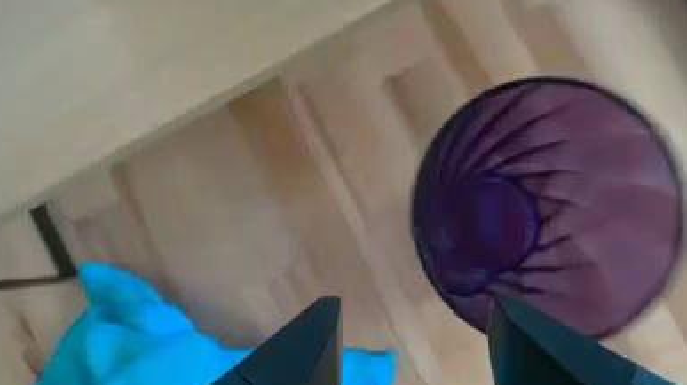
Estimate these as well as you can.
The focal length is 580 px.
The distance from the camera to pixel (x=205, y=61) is 21.4 centimeters.
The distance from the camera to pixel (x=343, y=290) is 35.0 centimeters.
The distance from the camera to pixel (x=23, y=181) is 21.9 centimeters.
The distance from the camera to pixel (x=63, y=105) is 21.9 centimeters.
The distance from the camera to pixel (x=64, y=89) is 22.0 centimeters.
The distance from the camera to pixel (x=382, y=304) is 34.7 centimeters.
